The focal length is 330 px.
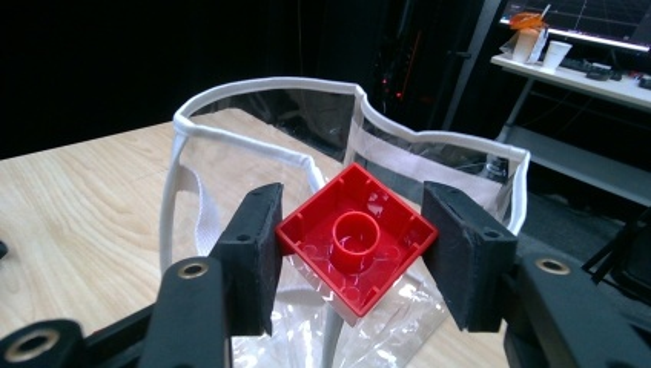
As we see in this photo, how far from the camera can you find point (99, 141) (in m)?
0.561

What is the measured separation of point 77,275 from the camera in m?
0.348

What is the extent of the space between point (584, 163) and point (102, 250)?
1.940 m

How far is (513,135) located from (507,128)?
0.085 metres

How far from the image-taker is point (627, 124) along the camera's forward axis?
1.468 metres

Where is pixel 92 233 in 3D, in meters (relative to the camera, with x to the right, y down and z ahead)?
(-0.279, 0.060, 0.397)

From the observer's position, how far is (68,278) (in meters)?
0.343

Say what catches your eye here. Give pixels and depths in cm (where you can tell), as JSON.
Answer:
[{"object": "clear plastic bag", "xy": [263, 146]}, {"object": "red brick", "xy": [353, 236], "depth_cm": 9.8}]

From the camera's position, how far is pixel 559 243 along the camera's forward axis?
5.124 ft

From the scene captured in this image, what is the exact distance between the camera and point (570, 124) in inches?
63.45

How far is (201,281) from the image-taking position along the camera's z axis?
2.40 inches

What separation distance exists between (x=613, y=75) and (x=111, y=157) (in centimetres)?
169.9

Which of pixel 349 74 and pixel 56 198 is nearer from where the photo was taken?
pixel 56 198

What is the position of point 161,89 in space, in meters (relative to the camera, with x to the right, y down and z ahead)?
(-0.679, -0.394, 1.384)

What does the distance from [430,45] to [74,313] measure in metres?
1.882

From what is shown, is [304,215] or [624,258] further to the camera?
[624,258]

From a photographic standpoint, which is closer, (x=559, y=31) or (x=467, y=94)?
(x=559, y=31)

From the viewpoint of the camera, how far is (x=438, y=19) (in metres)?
1.709
